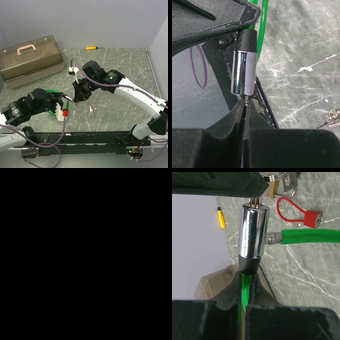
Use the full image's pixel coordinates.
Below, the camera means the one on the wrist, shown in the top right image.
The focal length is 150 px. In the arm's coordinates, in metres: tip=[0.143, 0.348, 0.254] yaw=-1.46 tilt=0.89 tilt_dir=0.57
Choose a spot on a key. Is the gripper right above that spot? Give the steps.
Key: at (246, 100)
Going straight down, the gripper lands at: (299, 82)
Offset right in the picture ≈ 0.008 m (as if seen from straight overhead; perspective puts the point's pixel left of the landing spot)
Offset up in the picture ≈ 0.004 m
Picture right, in the arm's axes = (cos(yaw), sin(yaw)) = (cos(-1.46), sin(-1.46)) = (0.111, -0.994)
Picture up, in the arm's axes = (-sin(yaw), cos(yaw)) = (0.994, 0.111)
Move = offset right × picture right + offset up × picture up = 0.008 × (0.111, -0.994) + 0.004 × (0.994, 0.111) = (0.005, -0.008) m
Goal = tip + move = (0.143, 0.348) + (0.005, -0.008) = (0.148, 0.340) m
Length of the move = √(0.005² + (-0.008)²) = 0.009 m
Lined up (within 0.02 m)? 0.009 < 0.02, so yes
